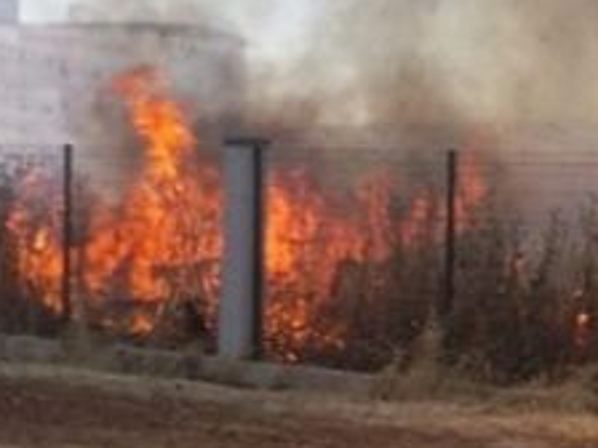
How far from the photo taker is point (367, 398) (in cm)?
1223

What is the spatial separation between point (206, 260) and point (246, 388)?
105 inches

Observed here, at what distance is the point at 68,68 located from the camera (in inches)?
1260

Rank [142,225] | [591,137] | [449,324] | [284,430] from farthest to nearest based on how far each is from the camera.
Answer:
1. [591,137]
2. [142,225]
3. [449,324]
4. [284,430]

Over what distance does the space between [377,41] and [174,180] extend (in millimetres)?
5134

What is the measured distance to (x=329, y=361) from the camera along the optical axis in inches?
543

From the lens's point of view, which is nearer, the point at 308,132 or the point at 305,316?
the point at 305,316

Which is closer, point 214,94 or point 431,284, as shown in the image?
point 431,284

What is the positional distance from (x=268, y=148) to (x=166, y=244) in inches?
84.7

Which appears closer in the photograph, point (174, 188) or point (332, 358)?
point (332, 358)

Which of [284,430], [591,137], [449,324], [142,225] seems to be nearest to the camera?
[284,430]

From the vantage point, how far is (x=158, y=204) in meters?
16.5

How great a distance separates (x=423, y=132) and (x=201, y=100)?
2.75 metres

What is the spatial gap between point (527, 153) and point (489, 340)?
5.11 m

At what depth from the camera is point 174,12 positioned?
22.2 m

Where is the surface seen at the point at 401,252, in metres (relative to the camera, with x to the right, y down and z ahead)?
(0.83, 0.23, 13.77)

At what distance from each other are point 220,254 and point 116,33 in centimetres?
888

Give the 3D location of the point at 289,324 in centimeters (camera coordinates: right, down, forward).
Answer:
(-8, 84, 1438)

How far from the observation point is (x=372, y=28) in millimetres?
21037

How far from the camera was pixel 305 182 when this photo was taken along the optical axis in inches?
600

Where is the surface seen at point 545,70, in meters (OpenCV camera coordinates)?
(3.04, -1.89, 20.79)

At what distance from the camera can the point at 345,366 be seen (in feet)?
44.7

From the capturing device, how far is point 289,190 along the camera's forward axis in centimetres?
1519
